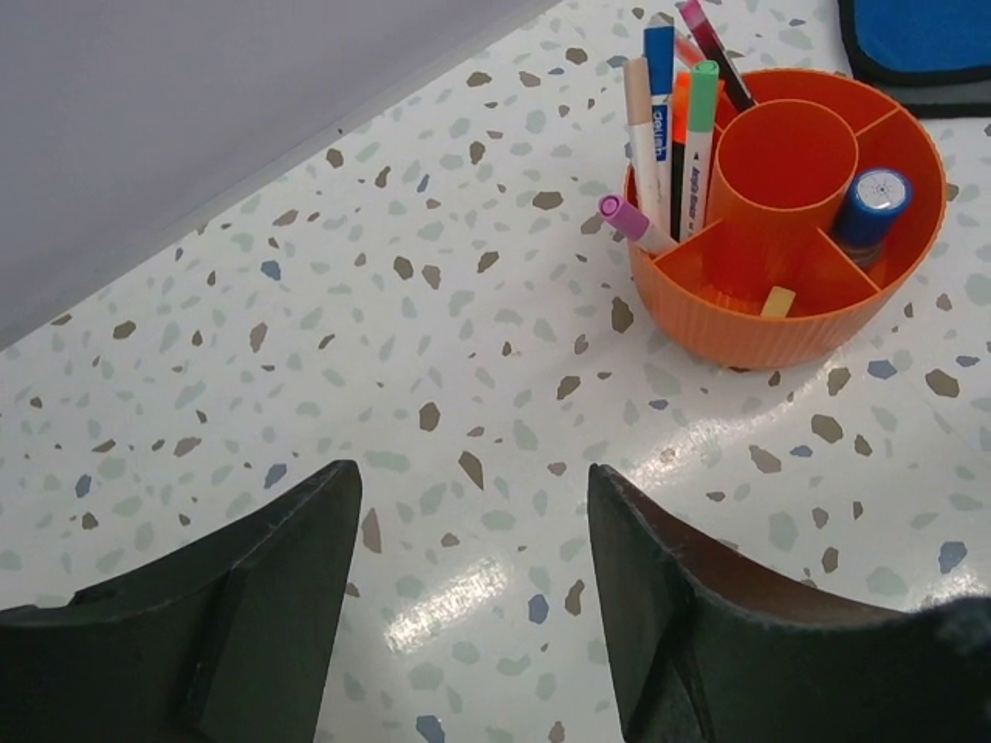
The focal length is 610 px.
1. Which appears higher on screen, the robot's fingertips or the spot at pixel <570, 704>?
the robot's fingertips
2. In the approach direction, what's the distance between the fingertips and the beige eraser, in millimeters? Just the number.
166
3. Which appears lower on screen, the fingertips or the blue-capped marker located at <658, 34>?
the fingertips
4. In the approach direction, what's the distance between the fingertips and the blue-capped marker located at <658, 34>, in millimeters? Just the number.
240
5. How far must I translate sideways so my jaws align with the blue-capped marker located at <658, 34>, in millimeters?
85 to the right
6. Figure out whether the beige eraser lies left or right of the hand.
right
